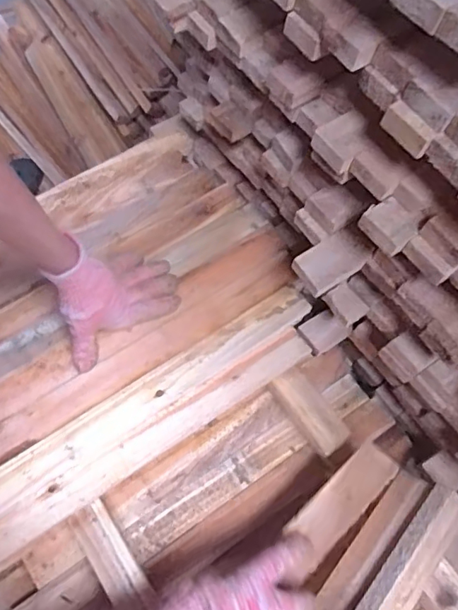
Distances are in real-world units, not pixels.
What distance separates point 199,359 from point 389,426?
257 millimetres

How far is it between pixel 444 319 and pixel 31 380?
43.8cm

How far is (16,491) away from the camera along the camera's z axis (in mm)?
502

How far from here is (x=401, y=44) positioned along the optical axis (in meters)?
0.402

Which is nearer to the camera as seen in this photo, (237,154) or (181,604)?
(181,604)

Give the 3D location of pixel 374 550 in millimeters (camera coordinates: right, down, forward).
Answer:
(148, 255, 531)

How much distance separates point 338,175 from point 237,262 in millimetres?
211

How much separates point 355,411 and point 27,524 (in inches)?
16.52

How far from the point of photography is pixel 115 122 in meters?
1.039

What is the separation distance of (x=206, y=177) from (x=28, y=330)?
324mm

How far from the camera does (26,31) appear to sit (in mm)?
1141

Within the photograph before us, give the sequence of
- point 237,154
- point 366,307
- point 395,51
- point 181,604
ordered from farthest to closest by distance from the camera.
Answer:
point 237,154
point 366,307
point 181,604
point 395,51

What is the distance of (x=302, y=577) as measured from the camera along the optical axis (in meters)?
0.505

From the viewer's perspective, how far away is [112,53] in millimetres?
987

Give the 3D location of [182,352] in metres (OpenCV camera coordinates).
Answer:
(-0.056, 0.057, 0.584)

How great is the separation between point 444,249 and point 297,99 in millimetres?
193

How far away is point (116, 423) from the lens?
1.797ft

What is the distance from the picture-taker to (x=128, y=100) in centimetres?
99.9

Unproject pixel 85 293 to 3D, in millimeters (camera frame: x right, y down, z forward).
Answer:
(-153, -12, 517)

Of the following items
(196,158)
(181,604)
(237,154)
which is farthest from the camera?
(196,158)

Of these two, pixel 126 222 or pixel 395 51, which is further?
pixel 126 222

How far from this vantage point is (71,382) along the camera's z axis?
22.25 inches
